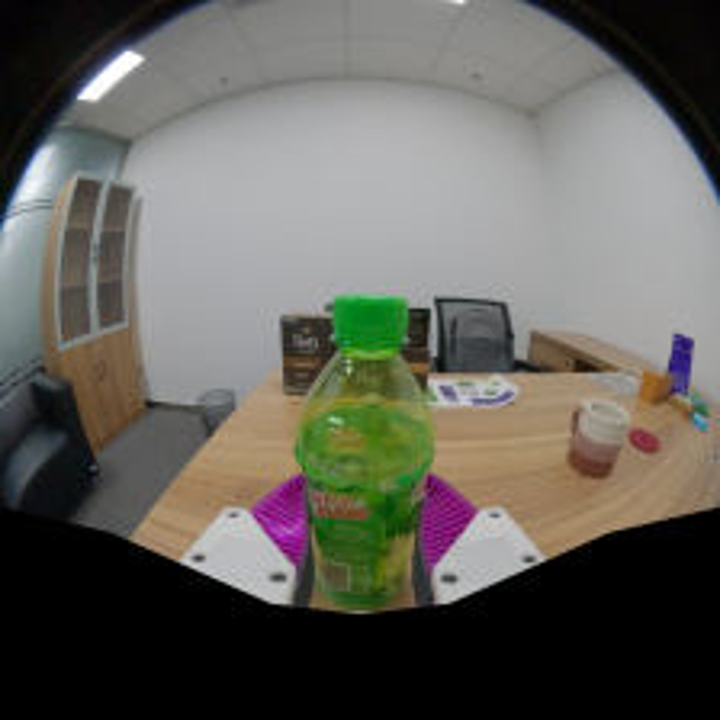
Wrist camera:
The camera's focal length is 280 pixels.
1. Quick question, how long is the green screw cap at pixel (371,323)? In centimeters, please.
2.5 cm
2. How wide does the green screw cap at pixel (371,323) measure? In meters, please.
0.017 m
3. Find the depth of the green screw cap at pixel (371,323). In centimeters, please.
8.9 cm
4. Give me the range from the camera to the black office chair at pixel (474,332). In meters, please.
1.227 m
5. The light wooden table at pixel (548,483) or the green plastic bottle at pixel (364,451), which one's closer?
the green plastic bottle
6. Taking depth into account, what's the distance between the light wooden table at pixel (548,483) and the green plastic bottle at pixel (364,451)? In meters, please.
0.295 m
